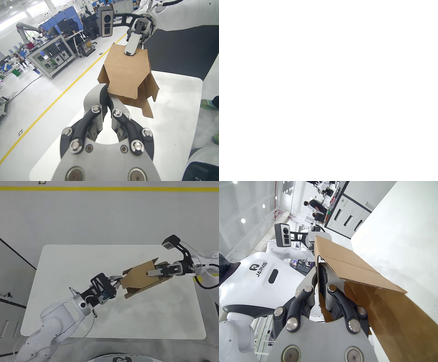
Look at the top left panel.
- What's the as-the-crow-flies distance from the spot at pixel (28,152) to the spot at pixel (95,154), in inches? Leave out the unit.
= 85.8
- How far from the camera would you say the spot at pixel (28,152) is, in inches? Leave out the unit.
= 52.4
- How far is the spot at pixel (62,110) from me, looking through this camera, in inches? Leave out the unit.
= 65.7
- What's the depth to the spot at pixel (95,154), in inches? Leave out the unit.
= 2.4
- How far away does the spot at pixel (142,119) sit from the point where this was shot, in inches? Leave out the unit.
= 16.1
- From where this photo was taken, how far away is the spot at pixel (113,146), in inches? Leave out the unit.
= 2.6
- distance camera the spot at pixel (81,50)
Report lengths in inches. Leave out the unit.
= 112.7
